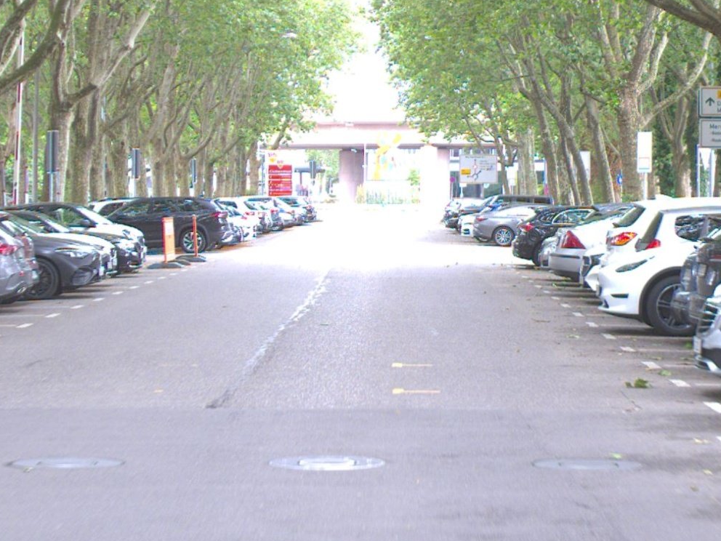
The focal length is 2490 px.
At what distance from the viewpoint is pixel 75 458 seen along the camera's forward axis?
1490 centimetres

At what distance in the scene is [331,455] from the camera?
15.0m

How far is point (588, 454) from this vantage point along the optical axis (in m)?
15.2

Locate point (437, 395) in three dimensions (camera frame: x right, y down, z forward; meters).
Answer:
(0.61, 0.99, 19.78)

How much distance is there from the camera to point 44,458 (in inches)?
597

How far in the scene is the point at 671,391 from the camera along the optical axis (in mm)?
20185

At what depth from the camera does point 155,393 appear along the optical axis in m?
19.9

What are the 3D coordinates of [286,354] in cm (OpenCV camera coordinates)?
(-74, 83, 2476)

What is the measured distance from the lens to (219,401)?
1910cm

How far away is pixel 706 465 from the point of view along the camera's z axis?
48.1ft

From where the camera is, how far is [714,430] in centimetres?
1661

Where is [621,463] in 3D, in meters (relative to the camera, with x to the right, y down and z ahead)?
(1.54, 1.13, 14.71)
